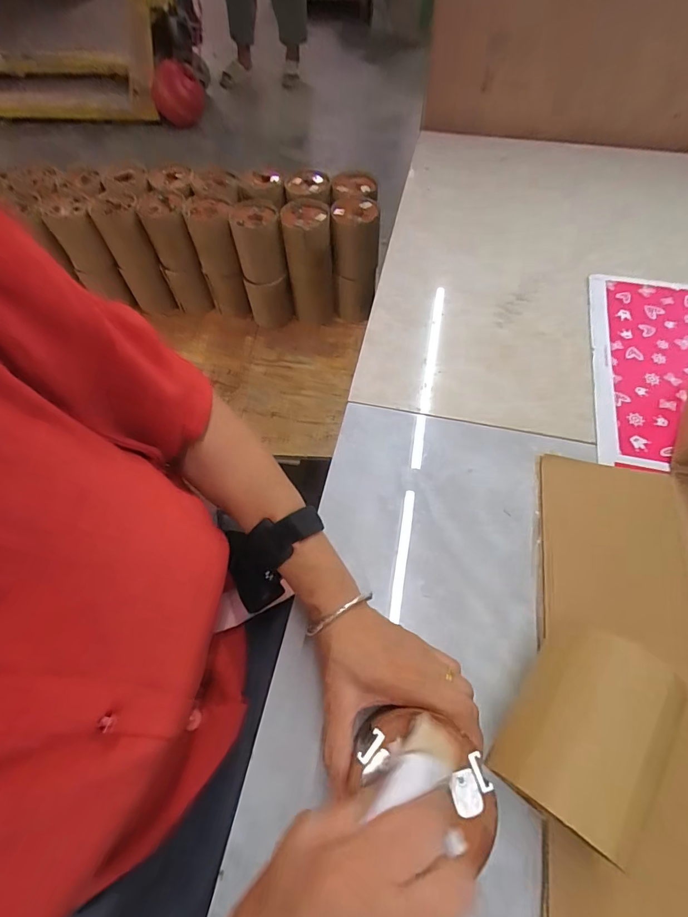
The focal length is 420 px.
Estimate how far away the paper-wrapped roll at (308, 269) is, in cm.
80.6
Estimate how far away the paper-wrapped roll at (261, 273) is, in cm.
81.4
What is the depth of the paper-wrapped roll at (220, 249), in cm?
82.2
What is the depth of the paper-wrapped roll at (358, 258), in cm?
80.6
